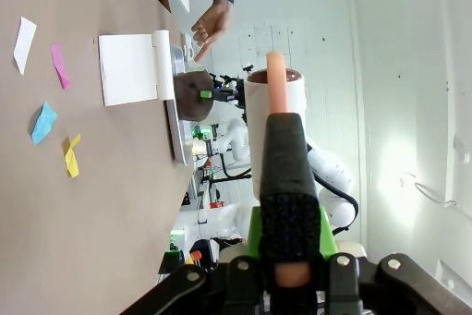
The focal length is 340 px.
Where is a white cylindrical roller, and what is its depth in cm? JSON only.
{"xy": [161, 36], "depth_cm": 48.3}
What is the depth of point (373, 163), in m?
3.807
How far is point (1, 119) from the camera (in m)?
0.207
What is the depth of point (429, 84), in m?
2.547
